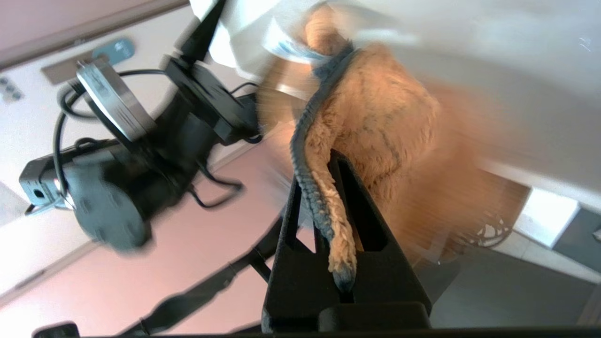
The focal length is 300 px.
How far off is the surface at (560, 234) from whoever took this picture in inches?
15.7 in
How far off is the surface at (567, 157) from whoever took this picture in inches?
9.7 in
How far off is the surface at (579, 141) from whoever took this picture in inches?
9.8 in
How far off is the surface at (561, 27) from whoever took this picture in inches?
9.9 in
